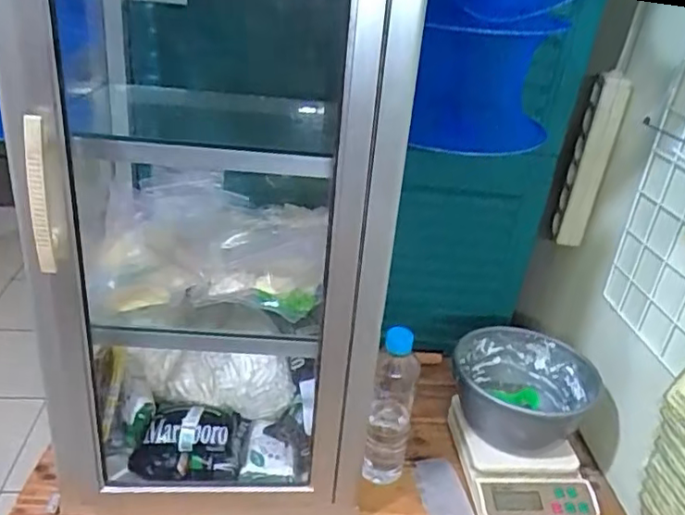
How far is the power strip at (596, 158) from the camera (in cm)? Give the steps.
Endpoints: (618, 71), (560, 244)
Physical span ≈ 27.1 cm
Apparent span = √((618 - 560)² + (244 - 71)²) = 182 px
Focal length ≈ 600 px
Distance from the camera = focal length · physical span / apparent span = 600 · 27.1 / 182 = 89.3 cm
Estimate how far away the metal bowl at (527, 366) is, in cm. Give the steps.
Endpoints: (456, 387), (602, 387)
Physical span ≈ 20.9 cm
Apparent span = 602 - 456 = 146 px
Distance from the camera = focal length · physical span / apparent span = 600 · 20.9 / 146 = 85.9 cm
